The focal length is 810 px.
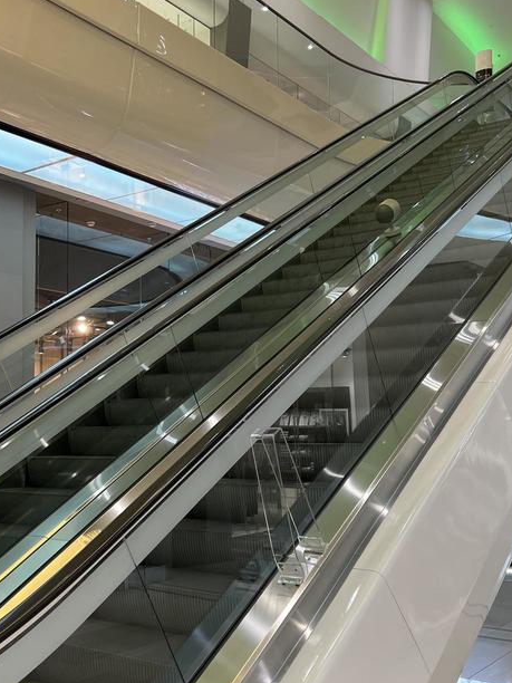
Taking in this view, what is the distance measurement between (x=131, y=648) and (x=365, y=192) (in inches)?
145

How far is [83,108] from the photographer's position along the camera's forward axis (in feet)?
22.1

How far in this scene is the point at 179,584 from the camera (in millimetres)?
2444

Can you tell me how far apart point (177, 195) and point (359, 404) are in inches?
257

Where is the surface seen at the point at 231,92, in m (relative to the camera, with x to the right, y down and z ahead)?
(-0.25, -2.48, 8.21)

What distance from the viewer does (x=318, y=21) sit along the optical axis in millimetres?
12541

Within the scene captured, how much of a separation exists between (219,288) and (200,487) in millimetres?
1135

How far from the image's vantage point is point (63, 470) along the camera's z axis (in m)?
3.78

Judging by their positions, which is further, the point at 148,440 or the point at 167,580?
the point at 148,440

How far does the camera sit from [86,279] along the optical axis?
9.90 meters

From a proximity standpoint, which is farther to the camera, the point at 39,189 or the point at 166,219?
the point at 166,219

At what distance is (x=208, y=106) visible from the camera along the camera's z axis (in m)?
7.94

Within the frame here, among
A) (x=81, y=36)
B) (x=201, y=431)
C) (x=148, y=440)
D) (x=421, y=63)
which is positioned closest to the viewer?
(x=201, y=431)

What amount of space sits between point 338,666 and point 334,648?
0.05m

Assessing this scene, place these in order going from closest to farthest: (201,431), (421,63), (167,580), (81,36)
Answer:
(167,580) < (201,431) < (81,36) < (421,63)

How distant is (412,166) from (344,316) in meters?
2.74

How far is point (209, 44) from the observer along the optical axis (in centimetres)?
816

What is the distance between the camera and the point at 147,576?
2384mm

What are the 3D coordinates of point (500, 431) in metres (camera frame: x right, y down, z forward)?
(1.08, 0.40, 3.61)

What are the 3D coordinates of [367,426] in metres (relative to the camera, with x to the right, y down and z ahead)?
(0.48, 0.37, 3.47)

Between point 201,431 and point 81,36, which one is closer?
point 201,431

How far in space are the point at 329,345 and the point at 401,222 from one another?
5.43 ft

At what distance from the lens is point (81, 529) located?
271 cm
